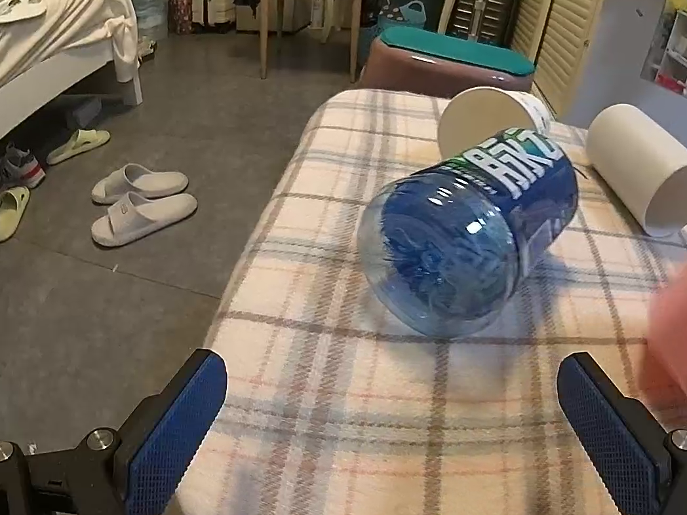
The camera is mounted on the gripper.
Query: Cropping steadily from the left border, which object starts losing pixels first: the blue-labelled plastic bottle located at 451,238 or the white cup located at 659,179?
a. the blue-labelled plastic bottle
b. the white cup
Result: a
Query: Seen from the reverse side of a transparent slide of this photo, which side of the blue-labelled plastic bottle located at 451,238 is the white cup on: left or right?
a. left
b. right
Result: a
Query: Of the statements the blue-labelled plastic bottle located at 451,238 is nearer or the white cup is nearer, regarding closeness to the lens, which one holds?
a. the blue-labelled plastic bottle is nearer
b. the white cup is nearer
Result: a
